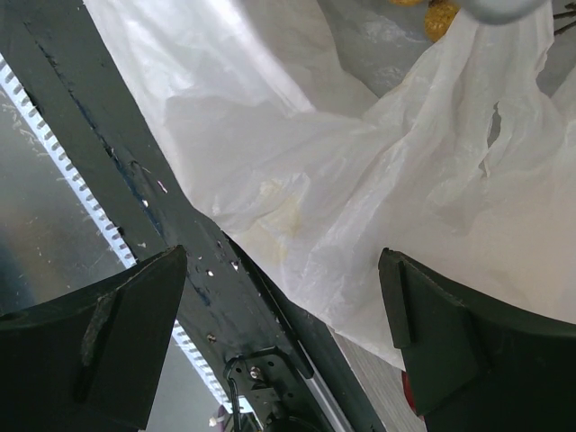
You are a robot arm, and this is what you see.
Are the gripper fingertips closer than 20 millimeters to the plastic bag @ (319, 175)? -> No.
